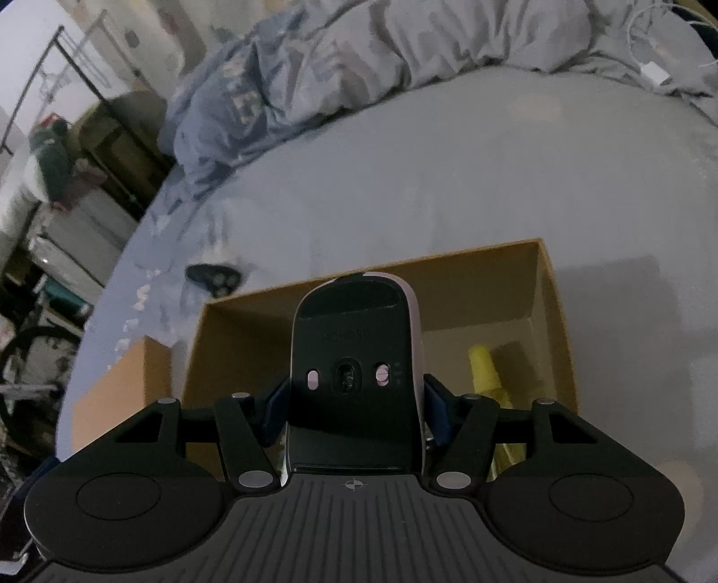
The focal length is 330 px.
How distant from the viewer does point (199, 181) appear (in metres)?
0.75

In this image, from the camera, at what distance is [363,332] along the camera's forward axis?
0.377 feet

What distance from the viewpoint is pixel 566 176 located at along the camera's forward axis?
1.151 ft

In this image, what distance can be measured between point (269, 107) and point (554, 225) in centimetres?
70.8

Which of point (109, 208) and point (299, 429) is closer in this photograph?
point (299, 429)

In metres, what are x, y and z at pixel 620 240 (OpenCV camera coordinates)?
(0.288, -0.065, 0.279)

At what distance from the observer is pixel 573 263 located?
0.29 metres

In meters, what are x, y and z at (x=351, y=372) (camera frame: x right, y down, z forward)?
(-0.001, 0.024, 0.109)

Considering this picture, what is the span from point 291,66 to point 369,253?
1.947ft

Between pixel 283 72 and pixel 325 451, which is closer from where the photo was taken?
pixel 325 451

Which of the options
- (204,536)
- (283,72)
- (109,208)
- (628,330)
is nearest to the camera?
(204,536)

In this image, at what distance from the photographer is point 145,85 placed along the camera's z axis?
108.1 centimetres

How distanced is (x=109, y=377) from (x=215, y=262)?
28.7 centimetres

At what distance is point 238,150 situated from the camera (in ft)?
2.40

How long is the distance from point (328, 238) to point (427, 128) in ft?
0.89

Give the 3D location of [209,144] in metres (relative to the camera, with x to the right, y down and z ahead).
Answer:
(-0.361, -0.384, 0.713)

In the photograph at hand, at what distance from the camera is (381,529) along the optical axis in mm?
46

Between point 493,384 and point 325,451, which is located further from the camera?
point 493,384

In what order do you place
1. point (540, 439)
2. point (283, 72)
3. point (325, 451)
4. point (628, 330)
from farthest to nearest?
1. point (283, 72)
2. point (628, 330)
3. point (325, 451)
4. point (540, 439)

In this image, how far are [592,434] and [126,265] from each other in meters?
1.04

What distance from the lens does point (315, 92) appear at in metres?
0.61

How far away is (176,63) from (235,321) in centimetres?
135.1

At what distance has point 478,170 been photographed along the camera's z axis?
1.374 ft
